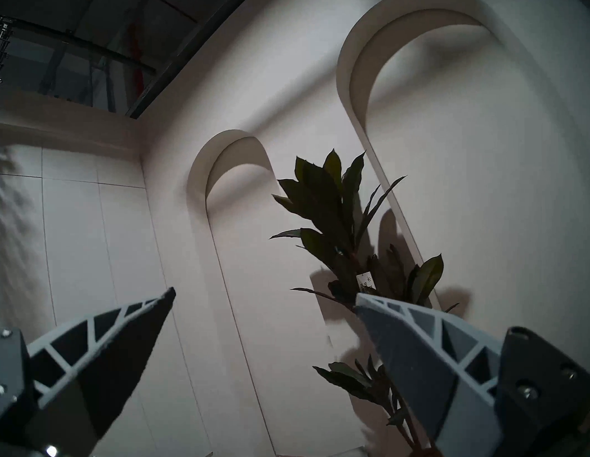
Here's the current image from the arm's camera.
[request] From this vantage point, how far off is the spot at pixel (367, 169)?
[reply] 1.232m
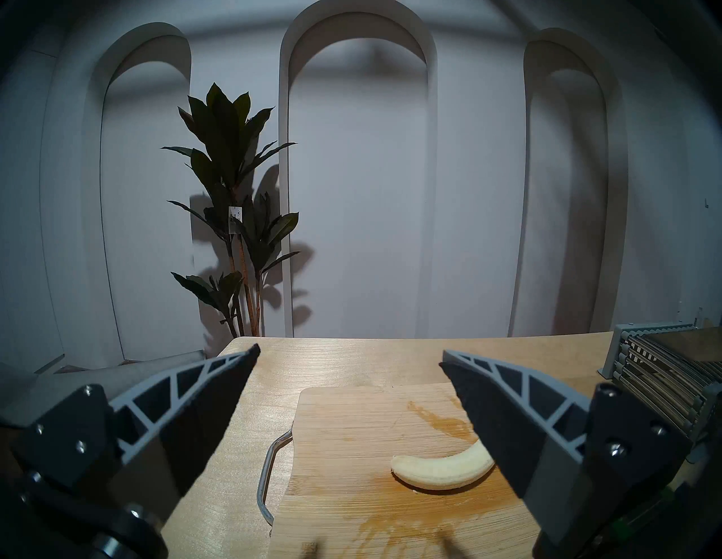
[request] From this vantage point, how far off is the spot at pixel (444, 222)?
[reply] 1.416m
